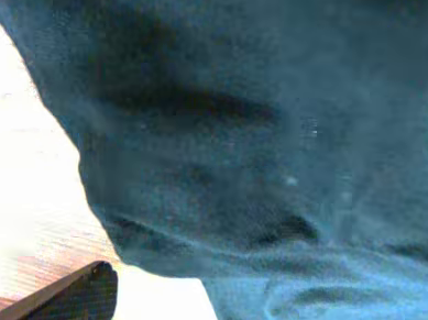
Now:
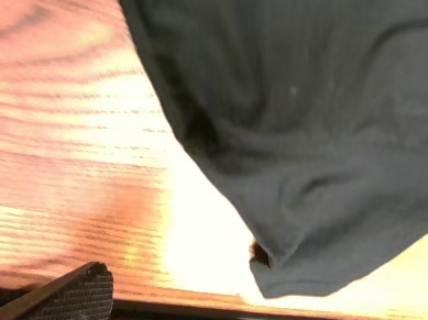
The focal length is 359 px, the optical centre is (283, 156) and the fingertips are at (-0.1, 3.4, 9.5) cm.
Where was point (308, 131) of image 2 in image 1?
[309, 236]
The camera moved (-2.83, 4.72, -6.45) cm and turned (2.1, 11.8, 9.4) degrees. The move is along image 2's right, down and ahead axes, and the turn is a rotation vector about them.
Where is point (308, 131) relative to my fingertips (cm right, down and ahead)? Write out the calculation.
Same point in image 1: (309, 236)
Lens distortion: small
Corrected for the turn = (309, 236) rotated by (-2.1, -11.8, -9.4) degrees = (249, 251)
Disparity in y = 251 − 131 = 120 px
Pixels from centre = 251 − 156 = 95 px
Depth = (focal length × move down − pixels from centre × move ahead) ÷ disparity = (359 × 4.72 − 95 × (-6.45)) ÷ 120 = (1694.48 − (-612.75)) ÷ 120 = 2307.23 ÷ 120 = 19.2 cm
Right of the camera = (x − centre x) × depth ÷ focal length = (308 − 283) × 19.2 ÷ 359 = 1.3 cm
Down from the camera = (y − centre y) × depth ÷ focal length = (131 − 156) × 19.2 ÷ 359 = -1.3 cm
From the fingertips = (right, down, depth) − fingertips = (1.3, -1.3, 19.2) − (-0.1, 3.4, 9.5) = (1.4, -4.7, 9.7) cm
Between the fingers? no
